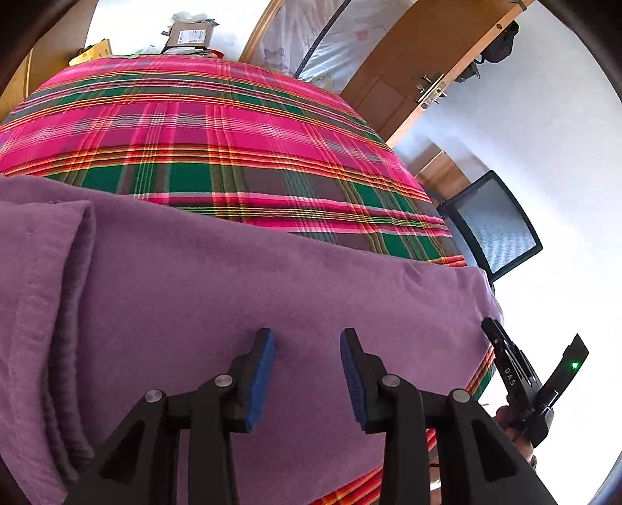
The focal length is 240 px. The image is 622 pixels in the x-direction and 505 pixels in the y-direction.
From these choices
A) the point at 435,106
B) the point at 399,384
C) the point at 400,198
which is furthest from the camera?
the point at 435,106

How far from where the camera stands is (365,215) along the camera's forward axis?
0.24 metres

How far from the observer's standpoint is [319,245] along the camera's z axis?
16.6 centimetres

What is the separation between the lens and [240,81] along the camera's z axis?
0.31 metres

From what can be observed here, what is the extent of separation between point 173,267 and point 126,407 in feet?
0.25

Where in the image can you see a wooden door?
[427,74]

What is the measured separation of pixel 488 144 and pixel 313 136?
1.12 meters

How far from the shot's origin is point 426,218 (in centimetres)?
33.3

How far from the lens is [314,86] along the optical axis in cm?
49.7

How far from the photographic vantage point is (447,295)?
0.732ft

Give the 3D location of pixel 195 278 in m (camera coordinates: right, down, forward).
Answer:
(-0.059, 0.003, 0.115)

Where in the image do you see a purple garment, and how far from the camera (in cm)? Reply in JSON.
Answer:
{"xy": [194, 295], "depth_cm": 11.2}

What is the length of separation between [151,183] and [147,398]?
0.481 feet

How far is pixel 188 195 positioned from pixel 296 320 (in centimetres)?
11.7

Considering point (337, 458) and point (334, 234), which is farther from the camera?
point (334, 234)

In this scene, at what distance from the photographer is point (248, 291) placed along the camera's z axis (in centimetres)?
12.7

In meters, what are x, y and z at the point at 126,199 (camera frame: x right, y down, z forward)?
(-0.105, -0.042, 0.103)

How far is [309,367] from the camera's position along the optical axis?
0.404 ft

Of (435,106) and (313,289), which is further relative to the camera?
(435,106)
